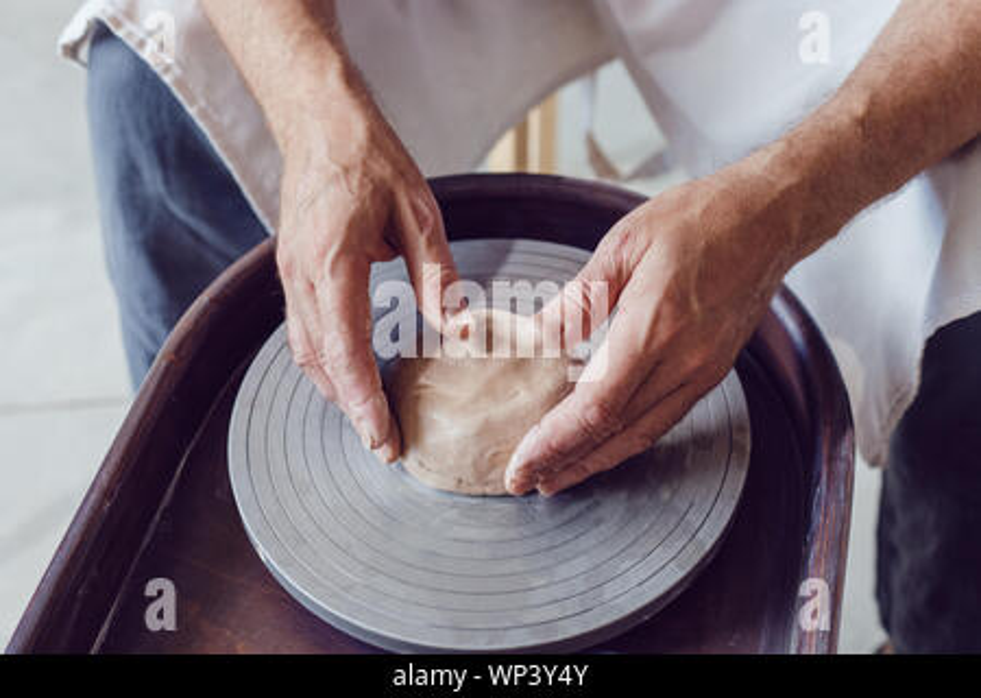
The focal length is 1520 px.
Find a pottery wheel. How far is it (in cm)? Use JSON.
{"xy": [478, 542], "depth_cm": 86.1}
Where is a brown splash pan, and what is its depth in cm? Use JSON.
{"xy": [256, 614], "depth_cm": 85.7}
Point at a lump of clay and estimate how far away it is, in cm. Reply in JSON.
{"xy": [474, 402], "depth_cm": 89.8}
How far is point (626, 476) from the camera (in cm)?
89.0
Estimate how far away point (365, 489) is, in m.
0.893
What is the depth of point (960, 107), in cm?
92.8
